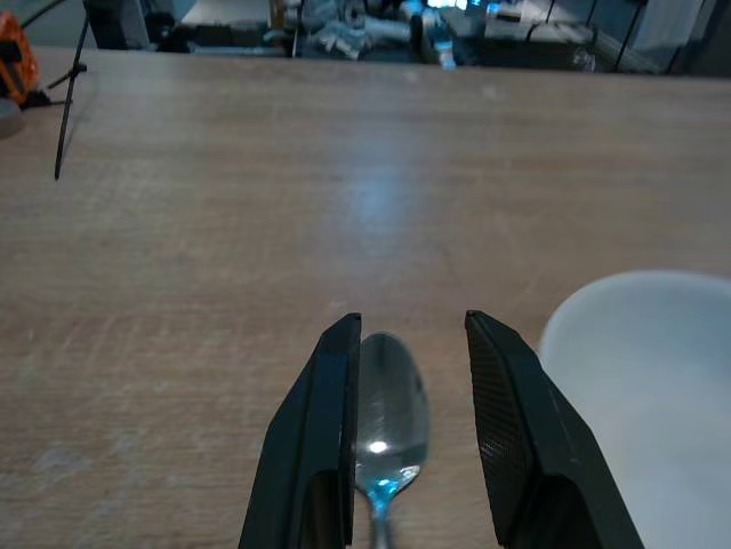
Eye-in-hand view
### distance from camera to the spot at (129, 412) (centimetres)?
19.7 centimetres

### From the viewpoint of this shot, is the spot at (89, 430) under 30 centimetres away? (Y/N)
Y

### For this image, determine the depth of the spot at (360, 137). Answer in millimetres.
396 millimetres

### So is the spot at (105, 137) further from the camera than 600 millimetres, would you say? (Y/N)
N

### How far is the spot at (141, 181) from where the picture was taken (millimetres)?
328 millimetres

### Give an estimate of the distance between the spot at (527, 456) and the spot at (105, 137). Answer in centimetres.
40.0 centimetres

